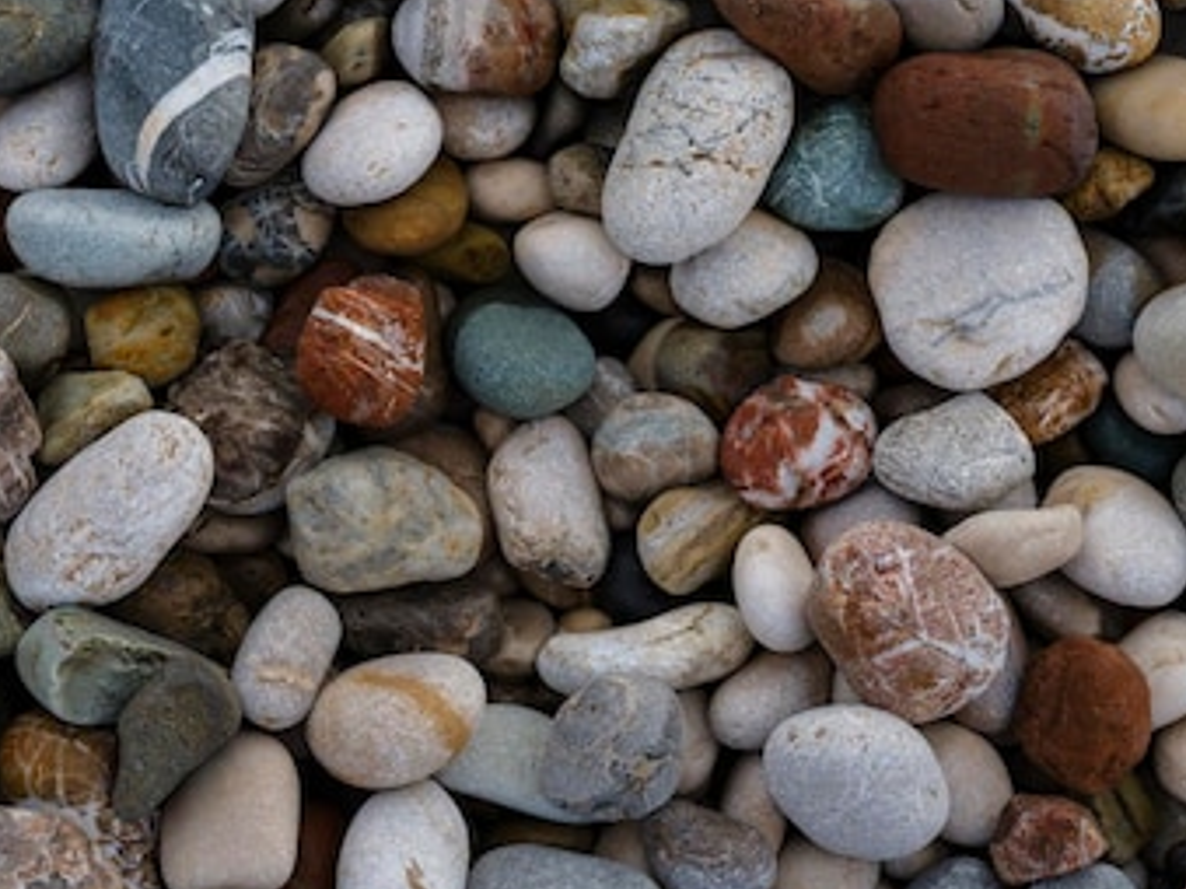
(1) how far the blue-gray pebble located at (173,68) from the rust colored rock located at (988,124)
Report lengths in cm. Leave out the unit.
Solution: 15
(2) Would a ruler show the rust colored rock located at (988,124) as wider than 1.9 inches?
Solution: No.
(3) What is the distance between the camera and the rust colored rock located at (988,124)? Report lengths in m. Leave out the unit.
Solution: 0.61
